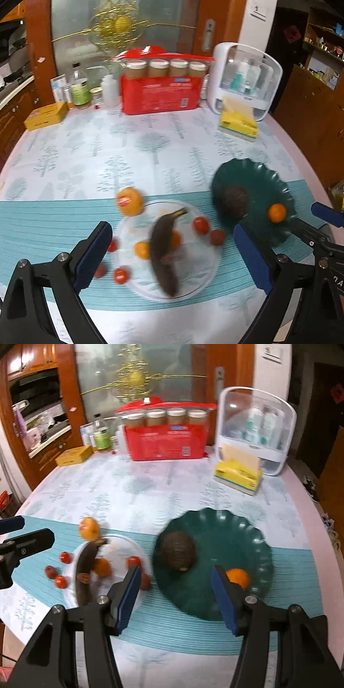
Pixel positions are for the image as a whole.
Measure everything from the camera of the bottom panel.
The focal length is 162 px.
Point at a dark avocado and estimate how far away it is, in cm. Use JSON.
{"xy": [178, 550], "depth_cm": 26.7}
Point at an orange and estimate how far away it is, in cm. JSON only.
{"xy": [90, 528], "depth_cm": 31.9}
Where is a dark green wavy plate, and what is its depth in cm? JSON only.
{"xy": [244, 534], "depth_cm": 33.1}
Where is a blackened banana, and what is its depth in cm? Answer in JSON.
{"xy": [85, 571], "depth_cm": 25.1}
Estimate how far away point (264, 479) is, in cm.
49.5
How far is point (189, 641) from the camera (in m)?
0.218
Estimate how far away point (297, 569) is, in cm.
28.4
